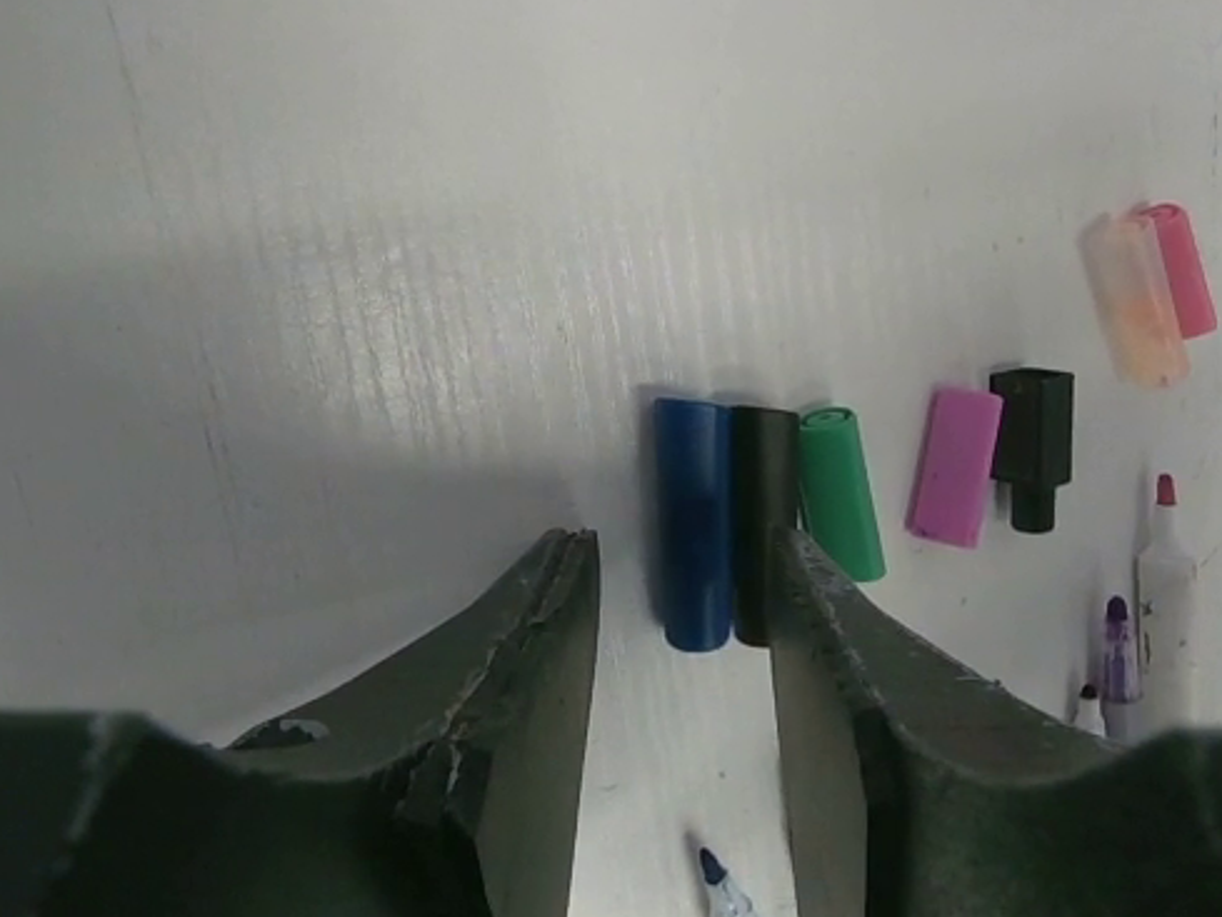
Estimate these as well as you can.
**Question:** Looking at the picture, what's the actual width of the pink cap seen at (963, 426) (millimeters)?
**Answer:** 13

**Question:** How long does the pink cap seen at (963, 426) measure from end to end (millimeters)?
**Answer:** 29

